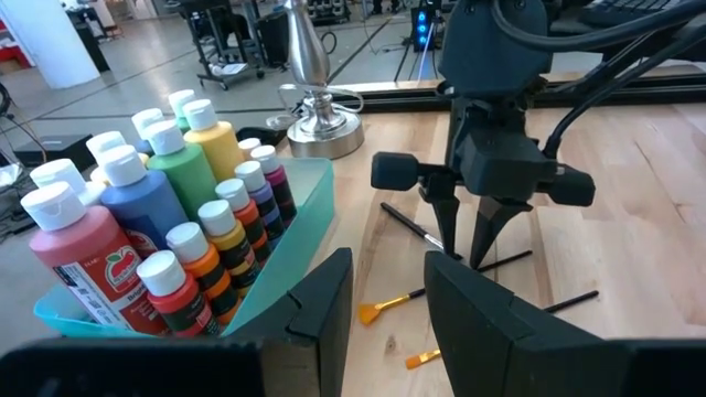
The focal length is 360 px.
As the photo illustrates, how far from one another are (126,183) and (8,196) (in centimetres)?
310.2

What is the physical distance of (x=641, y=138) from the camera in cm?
48.1

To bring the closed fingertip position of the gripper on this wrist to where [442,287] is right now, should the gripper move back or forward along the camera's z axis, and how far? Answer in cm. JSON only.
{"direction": "back", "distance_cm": 2.1}

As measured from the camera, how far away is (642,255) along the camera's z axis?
1.056 feet

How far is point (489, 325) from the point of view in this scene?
65 mm

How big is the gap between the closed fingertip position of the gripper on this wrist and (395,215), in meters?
0.312

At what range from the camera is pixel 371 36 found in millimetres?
4726

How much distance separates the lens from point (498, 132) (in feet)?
0.935

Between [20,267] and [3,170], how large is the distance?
114.0 centimetres

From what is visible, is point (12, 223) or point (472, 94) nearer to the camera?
point (472, 94)

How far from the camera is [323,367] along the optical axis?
0.213ft

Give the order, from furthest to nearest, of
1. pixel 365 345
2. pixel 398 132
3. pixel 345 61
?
1. pixel 345 61
2. pixel 398 132
3. pixel 365 345

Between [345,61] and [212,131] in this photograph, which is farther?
[345,61]

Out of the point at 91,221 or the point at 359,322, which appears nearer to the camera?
the point at 91,221

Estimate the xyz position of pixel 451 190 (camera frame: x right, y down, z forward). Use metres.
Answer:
(0.084, -0.010, 0.316)

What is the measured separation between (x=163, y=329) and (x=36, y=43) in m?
5.961

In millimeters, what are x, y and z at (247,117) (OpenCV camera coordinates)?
(-938, -729, 3081)

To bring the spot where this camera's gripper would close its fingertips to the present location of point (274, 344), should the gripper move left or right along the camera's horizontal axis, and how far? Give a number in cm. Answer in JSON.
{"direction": "left", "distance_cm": 1.9}

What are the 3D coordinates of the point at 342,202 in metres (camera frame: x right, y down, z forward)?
(-0.018, 0.001, 0.463)

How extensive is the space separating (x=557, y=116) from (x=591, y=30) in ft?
1.008

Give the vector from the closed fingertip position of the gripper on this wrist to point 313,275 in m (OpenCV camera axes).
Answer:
(-0.020, -0.001, -0.024)

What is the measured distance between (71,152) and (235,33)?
6.930 ft

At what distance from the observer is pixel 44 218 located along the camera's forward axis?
22.8 centimetres

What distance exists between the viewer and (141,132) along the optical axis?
0.334 metres

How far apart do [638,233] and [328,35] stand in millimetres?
5175

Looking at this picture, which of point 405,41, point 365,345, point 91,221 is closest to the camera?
point 91,221

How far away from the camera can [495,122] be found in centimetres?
29.1
